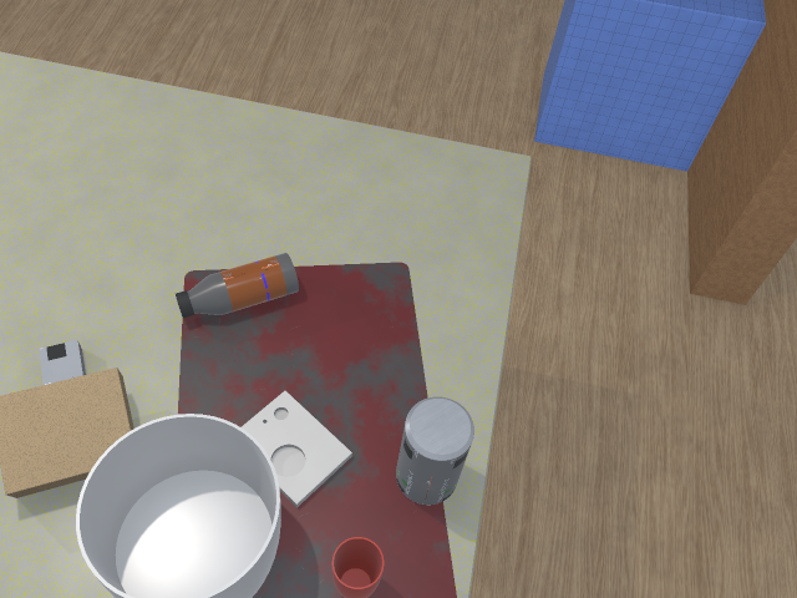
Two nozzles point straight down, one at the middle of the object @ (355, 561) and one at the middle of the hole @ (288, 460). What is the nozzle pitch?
144mm
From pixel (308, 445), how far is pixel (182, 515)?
144mm
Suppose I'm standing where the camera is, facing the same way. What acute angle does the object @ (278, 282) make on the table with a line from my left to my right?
24 deg
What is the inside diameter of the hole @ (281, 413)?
16mm
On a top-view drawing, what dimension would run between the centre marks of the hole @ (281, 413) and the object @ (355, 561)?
197mm
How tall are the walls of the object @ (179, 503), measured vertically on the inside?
108mm
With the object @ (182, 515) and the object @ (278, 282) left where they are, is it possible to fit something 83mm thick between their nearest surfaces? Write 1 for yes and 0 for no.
1
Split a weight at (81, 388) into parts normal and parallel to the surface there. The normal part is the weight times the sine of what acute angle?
73 deg
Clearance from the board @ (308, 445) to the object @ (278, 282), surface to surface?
116mm
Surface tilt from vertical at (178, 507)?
90 deg
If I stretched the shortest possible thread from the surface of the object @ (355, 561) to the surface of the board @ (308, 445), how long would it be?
78mm
